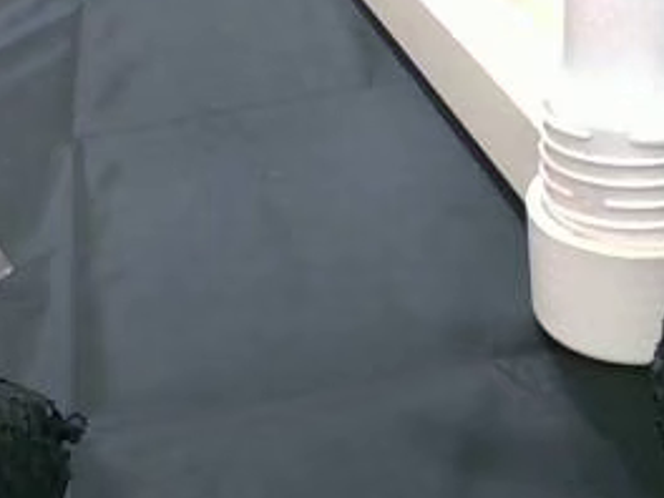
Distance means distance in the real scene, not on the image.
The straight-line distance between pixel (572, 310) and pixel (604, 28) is 6.7 cm.
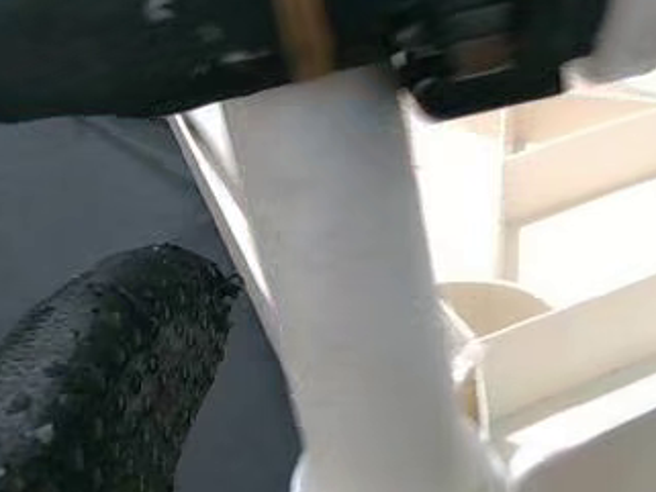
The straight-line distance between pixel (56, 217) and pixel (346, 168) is 34.5 cm.
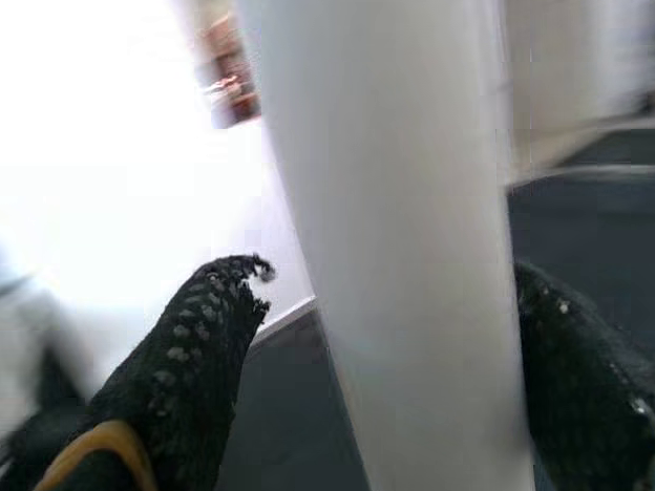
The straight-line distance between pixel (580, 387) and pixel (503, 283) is 2.0 cm.
